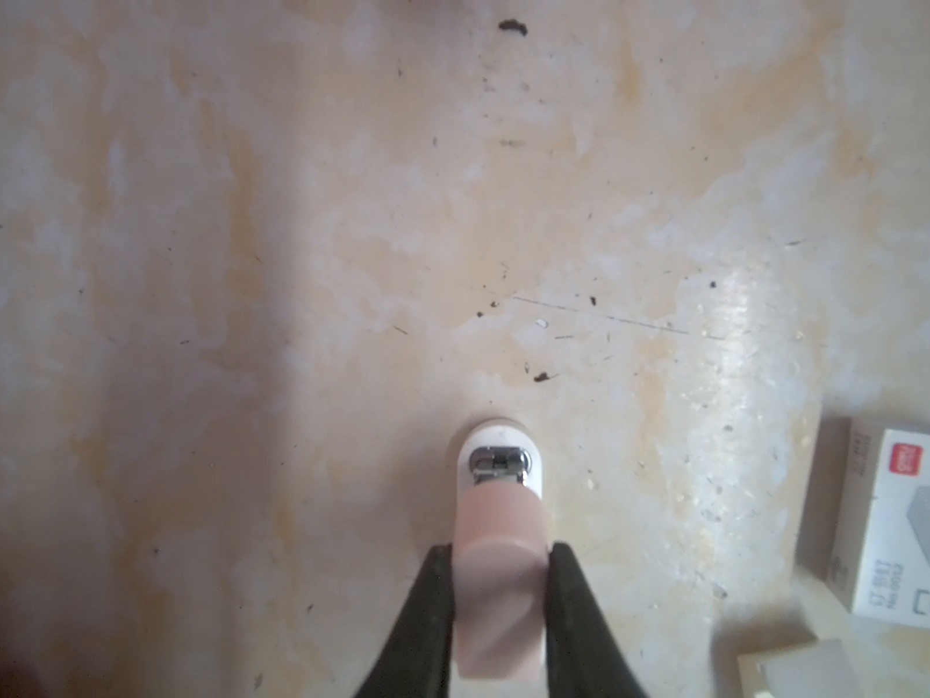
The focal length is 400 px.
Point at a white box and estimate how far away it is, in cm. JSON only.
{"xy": [915, 469], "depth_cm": 11.5}
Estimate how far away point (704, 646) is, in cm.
13.7
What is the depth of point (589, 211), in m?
0.127
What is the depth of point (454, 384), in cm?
13.3
